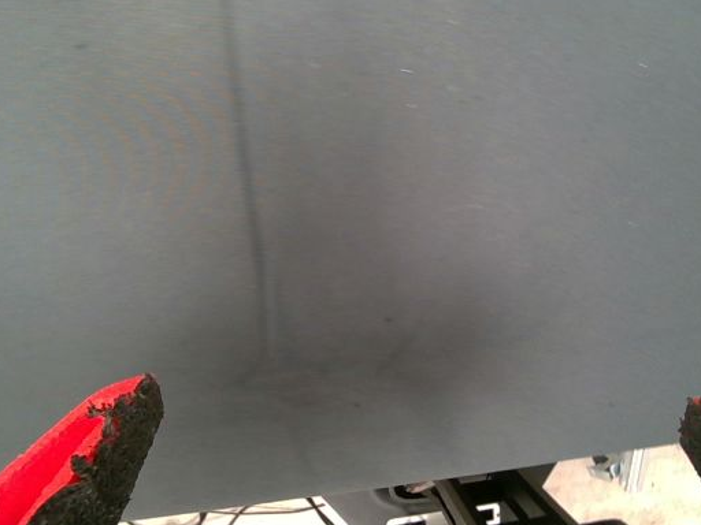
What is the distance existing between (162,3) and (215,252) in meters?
0.076

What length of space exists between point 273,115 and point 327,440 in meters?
0.124

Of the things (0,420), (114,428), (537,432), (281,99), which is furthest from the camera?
(537,432)

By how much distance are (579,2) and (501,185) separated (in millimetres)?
63

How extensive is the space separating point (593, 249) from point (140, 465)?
0.559 feet

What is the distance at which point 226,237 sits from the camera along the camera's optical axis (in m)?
0.180

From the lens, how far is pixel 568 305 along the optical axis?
0.665 feet

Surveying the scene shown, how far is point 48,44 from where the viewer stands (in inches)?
6.18

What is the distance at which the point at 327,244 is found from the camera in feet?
0.606

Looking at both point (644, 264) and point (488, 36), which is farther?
point (644, 264)

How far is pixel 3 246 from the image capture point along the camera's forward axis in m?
0.173

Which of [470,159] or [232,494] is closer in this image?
[470,159]

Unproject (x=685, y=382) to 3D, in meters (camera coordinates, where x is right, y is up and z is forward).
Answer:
(0.144, -0.052, 0.220)

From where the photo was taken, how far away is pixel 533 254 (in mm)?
195

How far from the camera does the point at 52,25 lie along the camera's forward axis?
156mm

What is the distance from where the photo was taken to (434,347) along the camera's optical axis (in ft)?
0.662

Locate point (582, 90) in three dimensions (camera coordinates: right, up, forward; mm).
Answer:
(79, 58, 178)

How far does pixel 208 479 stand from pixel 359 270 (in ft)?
0.338

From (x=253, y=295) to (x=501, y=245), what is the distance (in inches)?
3.56

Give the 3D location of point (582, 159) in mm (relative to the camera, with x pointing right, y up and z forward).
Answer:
(82, 37, 185)

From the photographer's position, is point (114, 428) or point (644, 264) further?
point (644, 264)

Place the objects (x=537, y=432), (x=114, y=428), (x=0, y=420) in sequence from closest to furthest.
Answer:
(x=114, y=428) → (x=0, y=420) → (x=537, y=432)

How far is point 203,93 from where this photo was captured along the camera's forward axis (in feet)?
0.543
